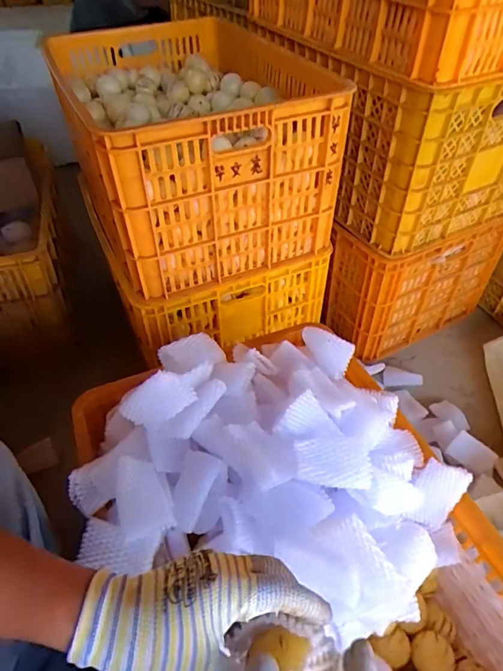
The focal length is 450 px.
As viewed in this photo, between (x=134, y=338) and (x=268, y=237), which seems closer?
(x=268, y=237)

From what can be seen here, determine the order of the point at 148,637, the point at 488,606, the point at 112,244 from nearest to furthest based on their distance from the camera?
1. the point at 148,637
2. the point at 488,606
3. the point at 112,244

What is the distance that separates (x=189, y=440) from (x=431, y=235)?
25.53 inches

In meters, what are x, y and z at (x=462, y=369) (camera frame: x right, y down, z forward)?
(0.520, 0.084, 1.110)

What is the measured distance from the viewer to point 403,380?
105.9 centimetres

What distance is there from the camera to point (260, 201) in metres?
0.78

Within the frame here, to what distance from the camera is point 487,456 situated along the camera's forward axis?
0.88 m

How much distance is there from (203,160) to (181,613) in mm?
620

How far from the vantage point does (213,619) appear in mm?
284

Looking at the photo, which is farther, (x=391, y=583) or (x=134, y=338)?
(x=134, y=338)

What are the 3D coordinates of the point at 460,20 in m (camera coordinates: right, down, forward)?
(0.285, -0.429, 0.613)

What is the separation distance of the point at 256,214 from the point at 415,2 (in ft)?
1.27

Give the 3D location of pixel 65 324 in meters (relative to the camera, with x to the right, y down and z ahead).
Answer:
(-0.444, -0.026, 1.072)

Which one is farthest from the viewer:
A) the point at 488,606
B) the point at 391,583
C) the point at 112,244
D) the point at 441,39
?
the point at 112,244

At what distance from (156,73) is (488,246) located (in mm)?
857

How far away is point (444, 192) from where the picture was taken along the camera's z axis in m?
0.83

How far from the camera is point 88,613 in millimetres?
285

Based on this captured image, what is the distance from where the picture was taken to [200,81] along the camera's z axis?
0.98 meters

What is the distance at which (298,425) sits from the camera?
52.2cm

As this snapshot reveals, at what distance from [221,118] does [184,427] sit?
17.33 inches

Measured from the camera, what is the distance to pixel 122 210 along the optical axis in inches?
26.70

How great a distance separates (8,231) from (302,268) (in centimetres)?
69.1

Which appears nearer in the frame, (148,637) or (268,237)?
(148,637)
